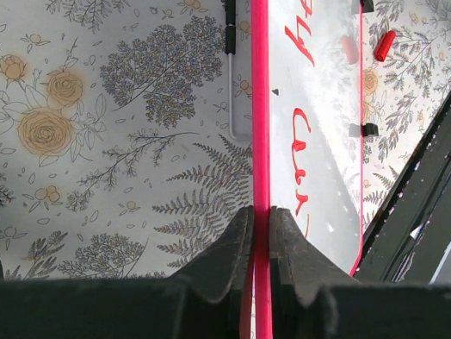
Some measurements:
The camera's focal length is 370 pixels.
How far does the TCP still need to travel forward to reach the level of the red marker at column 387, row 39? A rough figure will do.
34 cm

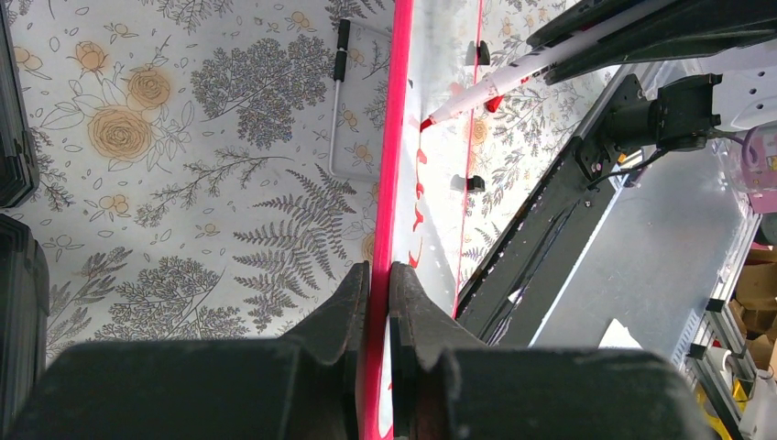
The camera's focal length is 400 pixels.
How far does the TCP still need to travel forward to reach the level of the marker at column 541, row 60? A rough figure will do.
7 cm

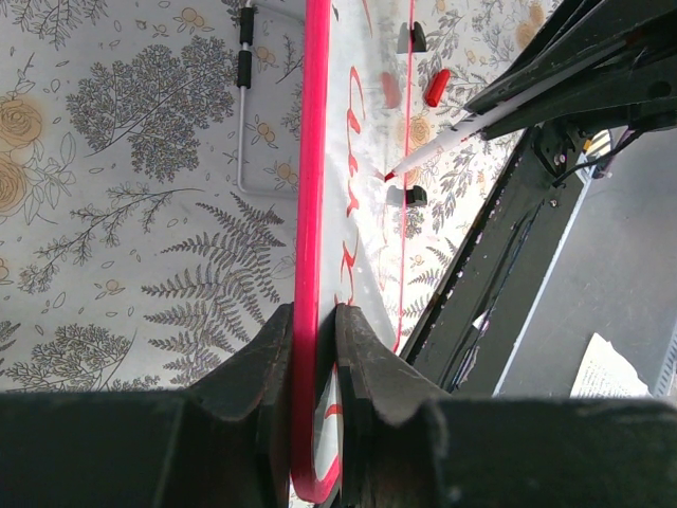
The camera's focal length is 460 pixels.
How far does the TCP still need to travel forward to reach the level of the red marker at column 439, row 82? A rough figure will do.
35 cm

